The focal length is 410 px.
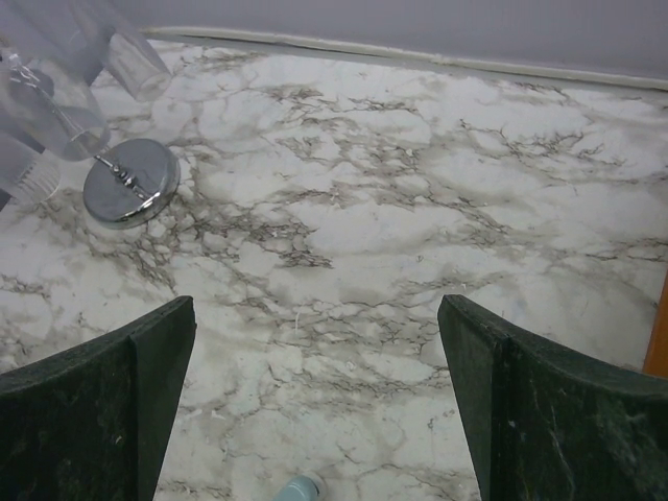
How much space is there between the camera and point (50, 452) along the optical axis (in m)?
0.072

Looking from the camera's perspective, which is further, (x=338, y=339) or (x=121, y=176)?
(x=121, y=176)

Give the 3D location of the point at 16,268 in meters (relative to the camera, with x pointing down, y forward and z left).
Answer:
(0.023, 0.585, 0.461)

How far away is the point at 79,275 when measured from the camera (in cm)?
55.9

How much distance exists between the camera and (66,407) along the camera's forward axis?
76mm

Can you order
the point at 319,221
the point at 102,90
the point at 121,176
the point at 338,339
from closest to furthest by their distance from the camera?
the point at 338,339
the point at 319,221
the point at 121,176
the point at 102,90

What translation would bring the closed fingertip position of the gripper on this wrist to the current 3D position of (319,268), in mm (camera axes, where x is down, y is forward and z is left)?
(1, 345, 12)

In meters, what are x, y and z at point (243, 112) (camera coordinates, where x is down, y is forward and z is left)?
(-0.213, 0.623, 0.140)

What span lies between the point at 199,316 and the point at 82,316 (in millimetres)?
168

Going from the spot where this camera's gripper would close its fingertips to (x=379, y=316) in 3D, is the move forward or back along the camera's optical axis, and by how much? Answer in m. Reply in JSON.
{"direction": "forward", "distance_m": 0.307}

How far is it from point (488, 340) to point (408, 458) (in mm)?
341

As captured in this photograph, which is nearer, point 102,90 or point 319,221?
point 319,221

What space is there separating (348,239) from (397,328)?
0.124 meters

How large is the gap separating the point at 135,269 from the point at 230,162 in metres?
0.196

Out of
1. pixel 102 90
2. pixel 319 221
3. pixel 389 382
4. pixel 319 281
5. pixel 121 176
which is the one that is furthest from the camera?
pixel 102 90

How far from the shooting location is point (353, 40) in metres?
0.639

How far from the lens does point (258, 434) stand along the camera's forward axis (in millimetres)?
430

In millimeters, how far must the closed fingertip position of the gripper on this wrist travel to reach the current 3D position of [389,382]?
307

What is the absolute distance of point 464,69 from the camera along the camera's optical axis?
57.7cm

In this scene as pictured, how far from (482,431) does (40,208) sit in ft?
2.368

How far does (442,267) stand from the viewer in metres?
0.465

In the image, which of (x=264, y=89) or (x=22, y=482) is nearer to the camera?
(x=22, y=482)

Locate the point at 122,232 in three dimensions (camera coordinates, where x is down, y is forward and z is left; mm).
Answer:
(-28, 574, 300)

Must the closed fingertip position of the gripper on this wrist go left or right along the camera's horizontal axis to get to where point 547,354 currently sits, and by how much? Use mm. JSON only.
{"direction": "right", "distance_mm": 53}

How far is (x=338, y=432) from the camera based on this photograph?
1.364 ft

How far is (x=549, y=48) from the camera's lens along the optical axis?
21.17 inches

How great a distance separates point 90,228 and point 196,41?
379 mm
